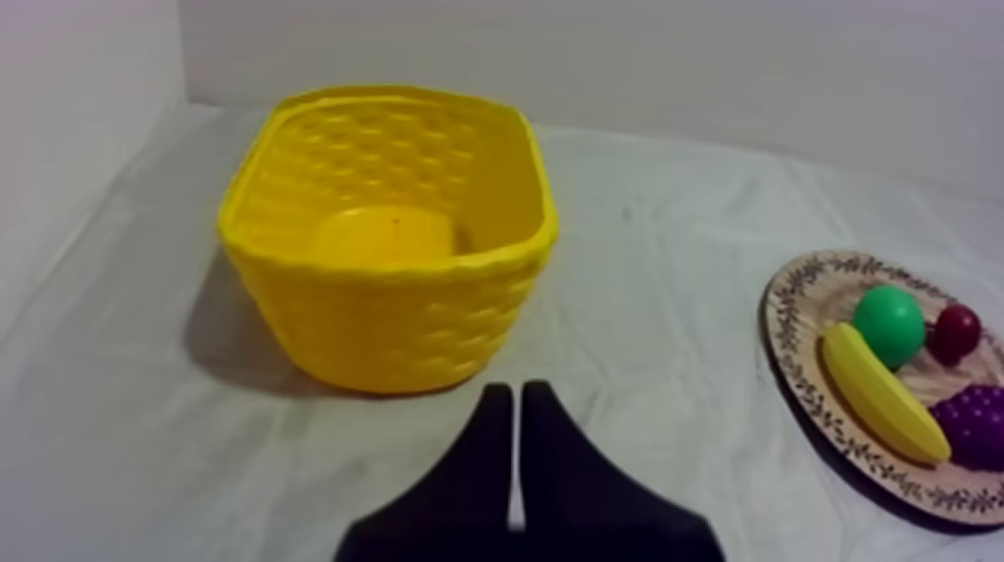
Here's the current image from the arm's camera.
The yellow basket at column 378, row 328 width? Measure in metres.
0.172 m or so.

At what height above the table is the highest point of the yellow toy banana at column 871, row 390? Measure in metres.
It reaches 0.041 m.

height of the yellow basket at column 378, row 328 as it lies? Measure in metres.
It stands 0.115 m high.

